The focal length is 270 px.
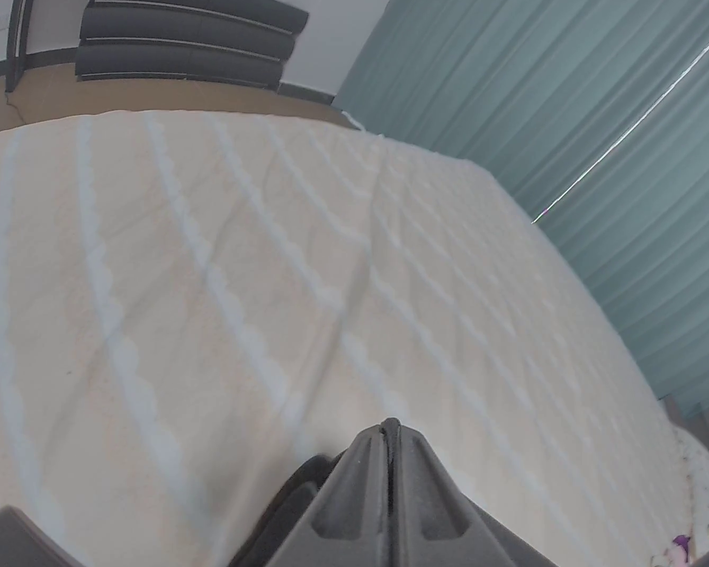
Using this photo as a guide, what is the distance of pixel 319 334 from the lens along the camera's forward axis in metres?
0.209

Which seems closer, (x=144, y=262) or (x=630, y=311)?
(x=144, y=262)

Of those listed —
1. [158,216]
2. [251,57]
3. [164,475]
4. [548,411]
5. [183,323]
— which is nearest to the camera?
[164,475]

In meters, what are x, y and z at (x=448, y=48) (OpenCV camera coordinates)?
(0.516, -1.421, 1.280)

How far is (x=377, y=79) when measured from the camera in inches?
65.87

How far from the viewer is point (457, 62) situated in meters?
1.282

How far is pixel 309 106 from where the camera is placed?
1801 mm

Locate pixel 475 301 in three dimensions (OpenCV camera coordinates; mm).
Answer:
(164, 24, 350)

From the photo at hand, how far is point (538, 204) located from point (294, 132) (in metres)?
1.330

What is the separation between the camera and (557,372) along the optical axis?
13.92 inches

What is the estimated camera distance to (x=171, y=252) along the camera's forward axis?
191 mm

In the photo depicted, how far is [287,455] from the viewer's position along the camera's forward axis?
147 mm

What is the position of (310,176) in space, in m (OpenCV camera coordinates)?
(-0.059, -0.139, 0.344)

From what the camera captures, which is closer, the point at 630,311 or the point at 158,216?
the point at 158,216

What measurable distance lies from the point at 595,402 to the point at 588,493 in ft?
0.710

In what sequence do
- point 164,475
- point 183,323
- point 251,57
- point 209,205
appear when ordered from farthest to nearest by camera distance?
1. point 251,57
2. point 209,205
3. point 183,323
4. point 164,475

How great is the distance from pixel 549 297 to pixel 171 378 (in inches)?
26.38

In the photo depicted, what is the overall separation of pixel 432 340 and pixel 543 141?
1.437 metres

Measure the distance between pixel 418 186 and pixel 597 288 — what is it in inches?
50.49

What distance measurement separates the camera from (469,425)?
0.721 ft

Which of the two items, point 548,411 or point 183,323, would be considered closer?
point 183,323

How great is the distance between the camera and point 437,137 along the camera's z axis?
1.513 metres

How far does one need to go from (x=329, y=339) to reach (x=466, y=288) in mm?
232
